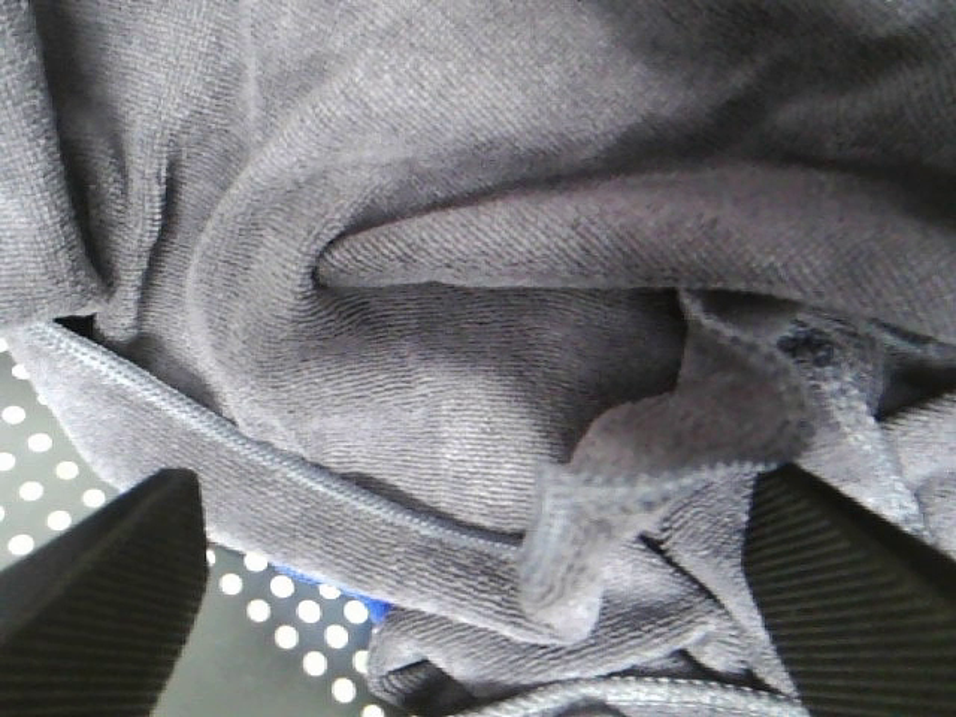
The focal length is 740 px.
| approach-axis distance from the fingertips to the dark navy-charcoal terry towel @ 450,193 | 49 millimeters |
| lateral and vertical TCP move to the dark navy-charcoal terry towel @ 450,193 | 4 millimeters to the left / 44 millimeters up |
